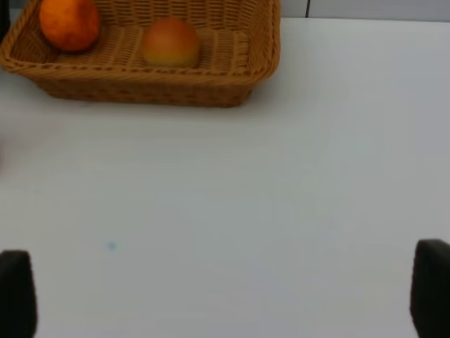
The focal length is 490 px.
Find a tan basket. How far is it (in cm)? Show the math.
Position in the image: (141, 88)
Opposite edges: (6, 36), (280, 44)
Size in the image = √((280 − 6)² + (44 − 36)²) = 274 px
Real size ≈ 29.5 cm
Depth = focal length × real size ÷ size in the image = 490 × 29.5 ÷ 274 = 52.8 cm
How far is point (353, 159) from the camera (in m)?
0.487
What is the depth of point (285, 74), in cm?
58.2
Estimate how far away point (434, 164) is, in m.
0.479
